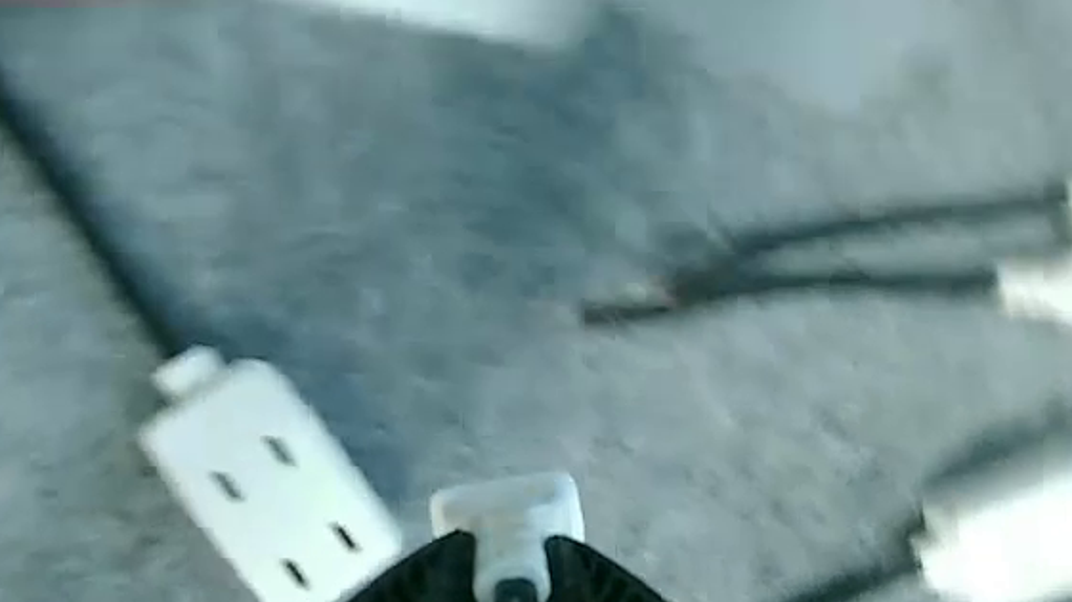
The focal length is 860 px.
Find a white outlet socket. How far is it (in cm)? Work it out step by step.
Pixel: (270, 492)
Opposite edges: (195, 524), (326, 426)
Size in pixels = √((326 − 195)² + (524 − 426)²) = 164 px
Real size ≈ 3.2 cm
Distance = focal length × real size / size in pixels = 860 × 3.2 / 164 = 16.8 cm
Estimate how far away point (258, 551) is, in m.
0.174
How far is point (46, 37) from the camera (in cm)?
17.9
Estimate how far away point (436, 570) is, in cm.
11.8
